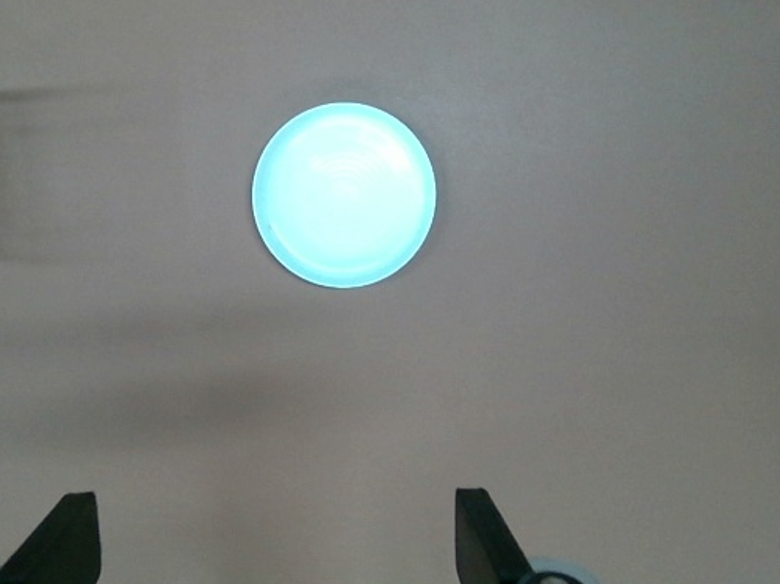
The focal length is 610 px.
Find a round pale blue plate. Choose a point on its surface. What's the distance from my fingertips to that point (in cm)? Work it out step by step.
Where the fingertips would meet: at (277, 501), depth ≈ 16.4 cm
Round pale blue plate: at (342, 196), depth ≈ 62.6 cm
Ahead = object depth - fingertip depth = 62.6 - 16.4 = 46.2 cm
Right of the fingertips ≈ 3.7 cm
Down from the fingertips ≈ -14.7 cm
Straight-line distance = sqrt(ahead^2 + right^2 + down^2) = sqrt(46.2^2 + 3.7^2 + (-14.7)^2) = 48.6 cm
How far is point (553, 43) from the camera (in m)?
0.605
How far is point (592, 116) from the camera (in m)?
0.615
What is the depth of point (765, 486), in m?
0.668
